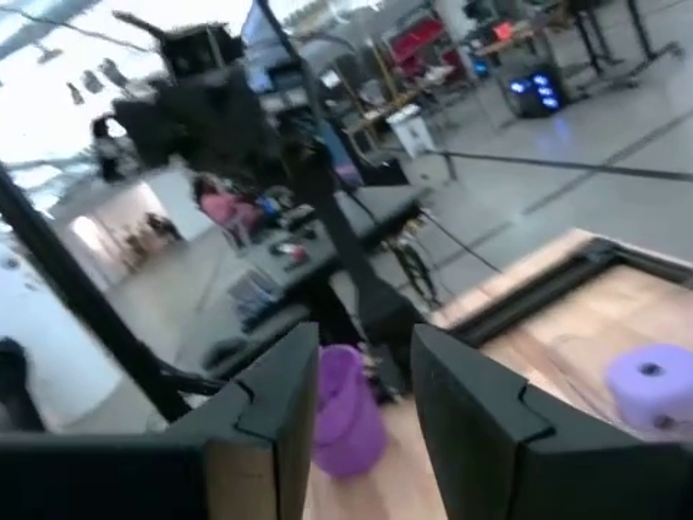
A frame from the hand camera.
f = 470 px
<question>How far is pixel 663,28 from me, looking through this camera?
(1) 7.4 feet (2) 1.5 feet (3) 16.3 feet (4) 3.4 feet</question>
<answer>(3) 16.3 feet</answer>
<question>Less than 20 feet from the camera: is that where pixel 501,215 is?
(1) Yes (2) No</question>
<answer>(1) Yes</answer>
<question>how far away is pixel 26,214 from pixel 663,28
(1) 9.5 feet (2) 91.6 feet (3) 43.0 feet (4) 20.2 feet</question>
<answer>(4) 20.2 feet</answer>
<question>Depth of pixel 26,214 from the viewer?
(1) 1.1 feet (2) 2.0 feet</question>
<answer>(2) 2.0 feet</answer>
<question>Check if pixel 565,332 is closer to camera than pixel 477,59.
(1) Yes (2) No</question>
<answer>(1) Yes</answer>
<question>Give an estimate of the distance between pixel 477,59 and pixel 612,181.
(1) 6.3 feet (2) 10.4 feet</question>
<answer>(2) 10.4 feet</answer>
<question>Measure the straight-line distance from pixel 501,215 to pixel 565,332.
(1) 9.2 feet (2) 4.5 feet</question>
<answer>(1) 9.2 feet</answer>
